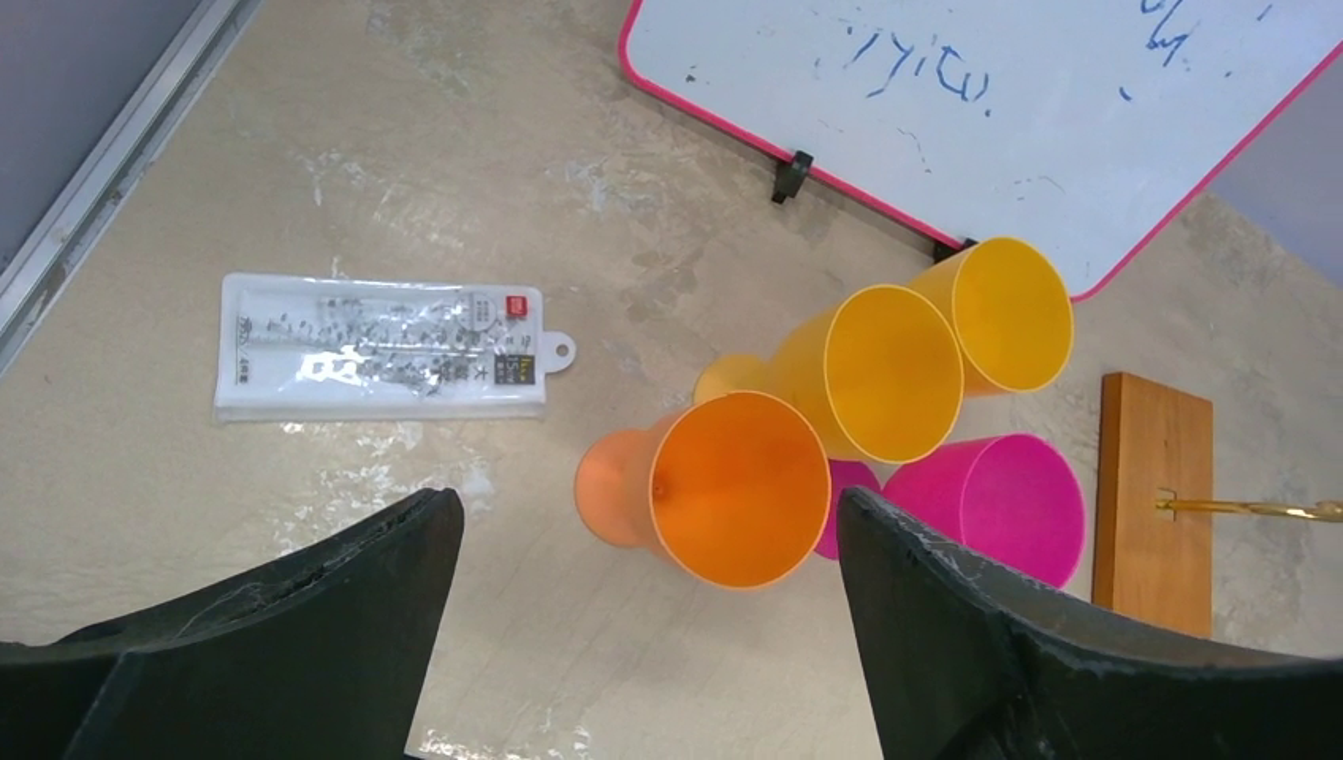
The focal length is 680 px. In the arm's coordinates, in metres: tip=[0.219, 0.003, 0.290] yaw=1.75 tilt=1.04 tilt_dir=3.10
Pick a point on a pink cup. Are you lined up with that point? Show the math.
Pink cup: pixel (990, 490)
Going straight down, the gripper lands at: (499, 503)
Offset right in the picture ~ 0.262 m
Offset up in the picture ~ 0.008 m
Picture right, in the arm's axes = (cos(yaw), sin(yaw)) = (cos(1.75), sin(1.75)) = (-0.178, 0.984)
Picture up, in the arm's axes = (-sin(yaw), cos(yaw)) = (-0.984, -0.178)
Move = offset right * picture right + offset up * picture up = 0.262 * (-0.178, 0.984) + 0.008 * (-0.984, -0.178) = (-0.055, 0.256) m
Goal = tip + move = (0.219, 0.003) + (-0.055, 0.256) = (0.164, 0.259) m
Length of the move = sqrt((-0.055)**2 + 0.256**2) = 0.262 m
Lined up (within 0.02 m)? 0.262 >= 0.02, so no
